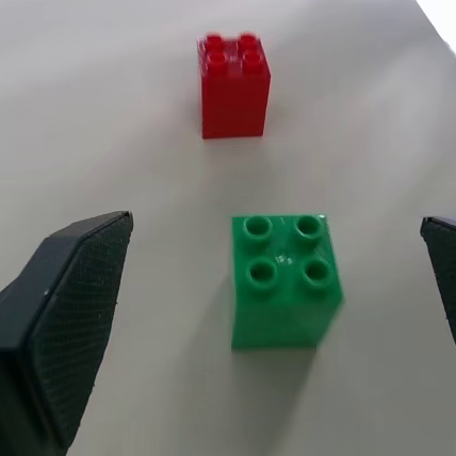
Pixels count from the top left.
Which of the red cube located at (x=233, y=84) and the green cube located at (x=285, y=279) is at the greater distance from the camera? -> red cube
Check whether the green cube located at (x=285, y=279) measures more than 4.8 centimetres from side to side. Yes or no? -> No
Can you estimate how wide the red cube located at (x=233, y=84) actually is? Report lengths in centimeters. -> 3.2
Estimate the physical length of the red cube located at (x=233, y=84) from the picture. Report lengths in centimeters. -> 4.9
